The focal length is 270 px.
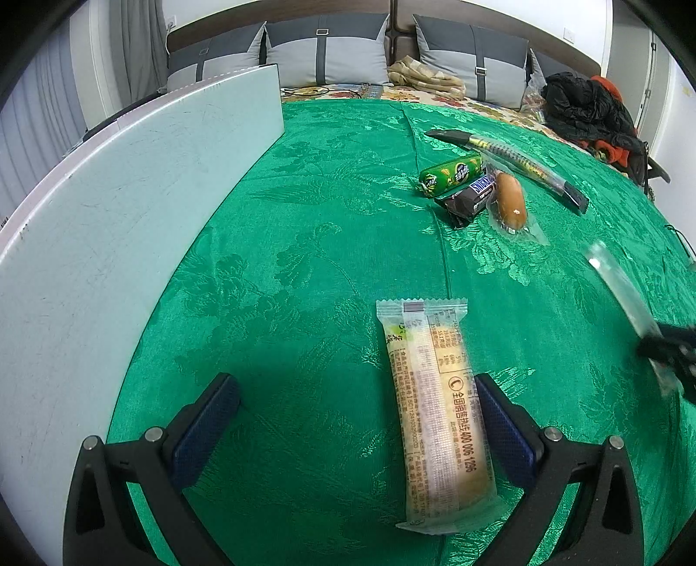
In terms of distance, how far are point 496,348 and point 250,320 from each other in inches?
5.13

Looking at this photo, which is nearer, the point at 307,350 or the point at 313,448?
the point at 313,448

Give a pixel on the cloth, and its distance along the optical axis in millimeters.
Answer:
[304, 243], 169 millimeters

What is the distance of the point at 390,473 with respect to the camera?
0.301 ft

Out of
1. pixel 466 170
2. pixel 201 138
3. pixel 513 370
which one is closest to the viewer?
pixel 513 370

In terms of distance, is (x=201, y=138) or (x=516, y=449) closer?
(x=516, y=449)

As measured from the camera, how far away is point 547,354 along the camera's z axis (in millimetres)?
119

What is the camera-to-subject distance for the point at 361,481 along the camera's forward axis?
0.296ft

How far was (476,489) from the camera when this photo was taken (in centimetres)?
7.4

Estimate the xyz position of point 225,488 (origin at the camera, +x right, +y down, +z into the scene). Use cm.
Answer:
(-5.4, 8.1, 8.5)

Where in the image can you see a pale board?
(109, 227)

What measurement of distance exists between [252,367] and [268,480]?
5.4 centimetres

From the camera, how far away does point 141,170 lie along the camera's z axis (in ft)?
0.337

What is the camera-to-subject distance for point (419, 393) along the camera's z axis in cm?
10.1

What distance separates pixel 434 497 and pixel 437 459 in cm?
1.6

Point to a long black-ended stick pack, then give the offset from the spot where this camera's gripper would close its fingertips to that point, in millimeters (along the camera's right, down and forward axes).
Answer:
(516,160), offset (191, -195, 106)

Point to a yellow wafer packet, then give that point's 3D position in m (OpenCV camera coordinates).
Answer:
[439,417], at (0.034, 0.046, 0.093)

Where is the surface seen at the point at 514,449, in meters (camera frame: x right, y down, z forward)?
(0.053, 0.049, 0.065)

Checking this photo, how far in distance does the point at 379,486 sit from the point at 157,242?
0.177m

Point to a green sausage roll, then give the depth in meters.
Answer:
[450,174], 0.193 meters

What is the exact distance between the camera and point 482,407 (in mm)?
93

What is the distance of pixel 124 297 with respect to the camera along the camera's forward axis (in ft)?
0.358
